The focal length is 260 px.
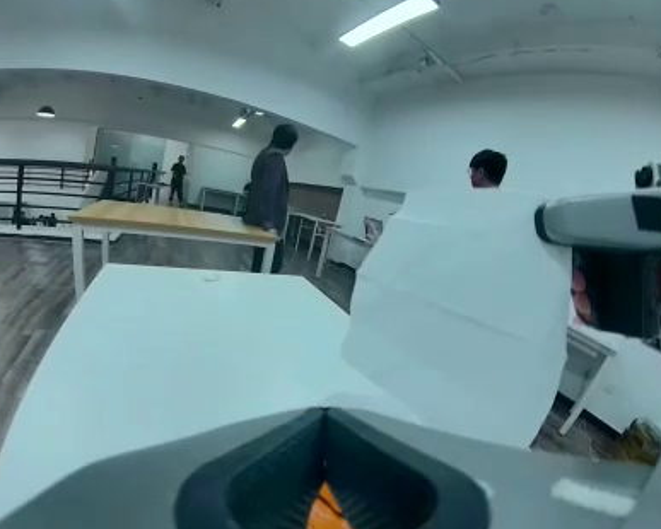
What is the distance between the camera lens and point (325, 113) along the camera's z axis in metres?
3.233

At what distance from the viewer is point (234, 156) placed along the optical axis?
4351mm

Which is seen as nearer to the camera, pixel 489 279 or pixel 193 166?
pixel 489 279

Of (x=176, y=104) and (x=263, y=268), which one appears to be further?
(x=176, y=104)

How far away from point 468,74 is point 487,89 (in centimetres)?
31.2

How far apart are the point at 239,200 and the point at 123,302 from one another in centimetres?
459.5

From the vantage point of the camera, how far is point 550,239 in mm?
118

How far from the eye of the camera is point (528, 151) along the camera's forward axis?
1.950 m

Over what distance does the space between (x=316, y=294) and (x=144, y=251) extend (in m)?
2.734

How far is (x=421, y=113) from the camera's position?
2.912 meters

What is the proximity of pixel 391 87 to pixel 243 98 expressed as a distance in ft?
6.514

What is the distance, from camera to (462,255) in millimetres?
144

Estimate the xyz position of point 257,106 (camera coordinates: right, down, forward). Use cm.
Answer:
(-86.5, -191.9, 280.3)

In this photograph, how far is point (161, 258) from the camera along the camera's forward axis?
2451mm

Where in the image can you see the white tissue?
[465, 323]

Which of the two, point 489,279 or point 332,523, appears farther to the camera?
point 332,523

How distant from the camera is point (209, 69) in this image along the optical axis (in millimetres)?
2395

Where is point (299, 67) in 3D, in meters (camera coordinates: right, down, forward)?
(-0.371, -2.532, 2.871)
